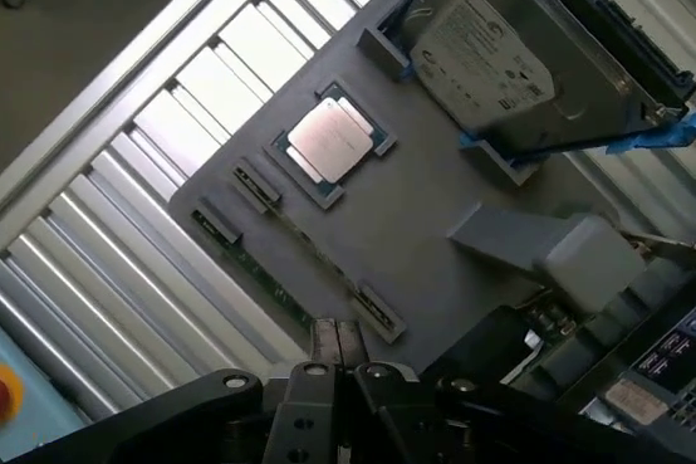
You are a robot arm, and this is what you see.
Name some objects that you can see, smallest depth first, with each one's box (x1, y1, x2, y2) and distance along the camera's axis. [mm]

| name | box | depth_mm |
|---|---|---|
| green ram module | [234, 166, 406, 343] | 301 |
| green ram module | [192, 210, 314, 332] | 318 |

